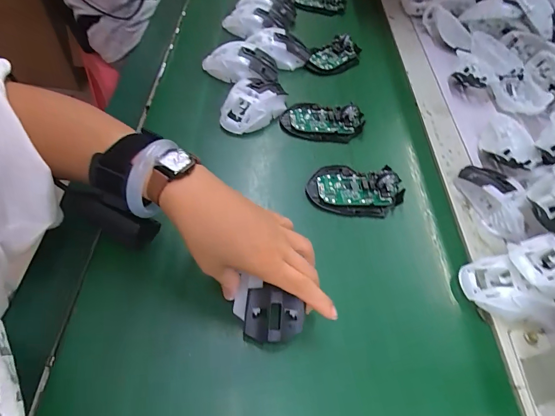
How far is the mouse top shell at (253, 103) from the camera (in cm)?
45.7
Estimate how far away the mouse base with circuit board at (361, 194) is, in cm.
40.7
